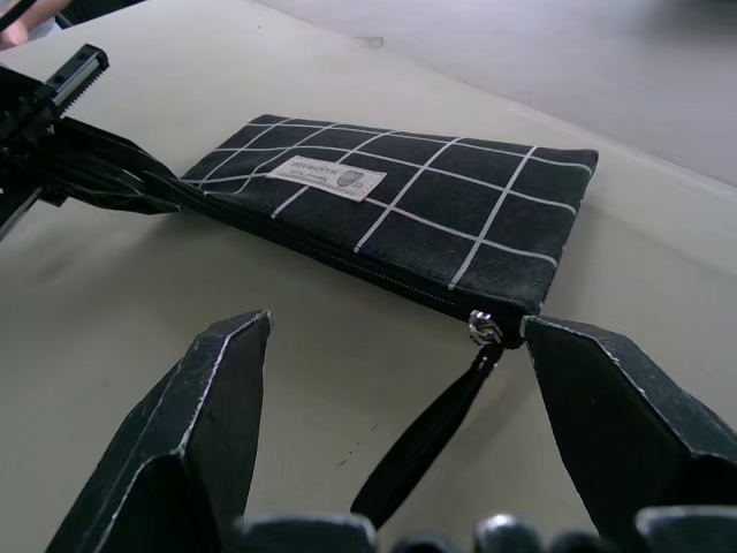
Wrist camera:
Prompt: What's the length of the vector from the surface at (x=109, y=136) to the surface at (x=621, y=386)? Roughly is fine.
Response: 0.25 meters.

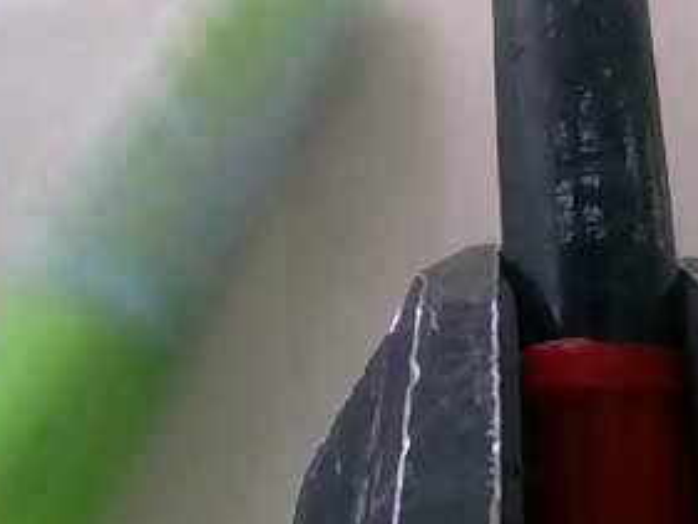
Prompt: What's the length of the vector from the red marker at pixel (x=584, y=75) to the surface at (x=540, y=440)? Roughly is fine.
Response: 0.04 meters.

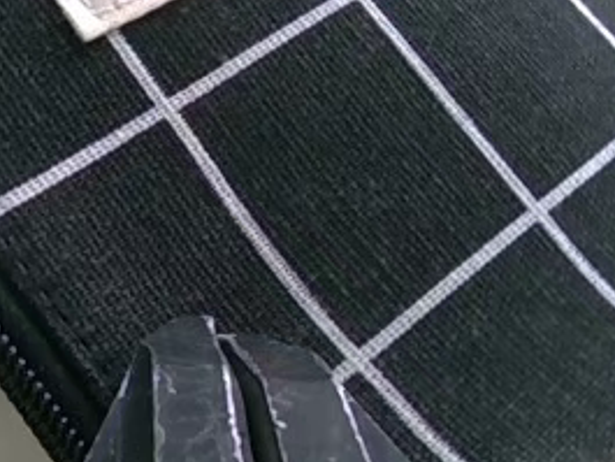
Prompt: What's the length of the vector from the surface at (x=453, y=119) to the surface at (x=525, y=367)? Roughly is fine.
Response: 0.04 meters.

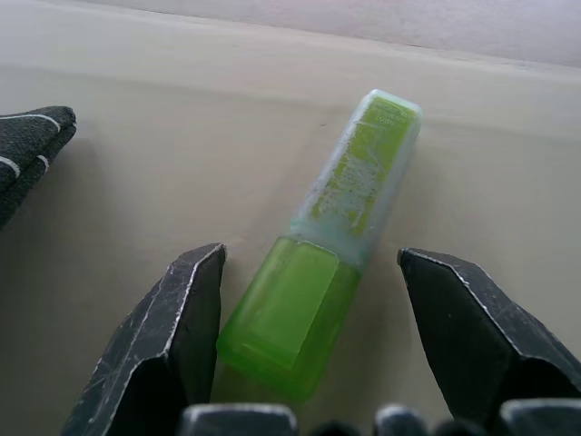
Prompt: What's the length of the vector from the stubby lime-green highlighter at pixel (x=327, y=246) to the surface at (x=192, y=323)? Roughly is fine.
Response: 0.04 meters.

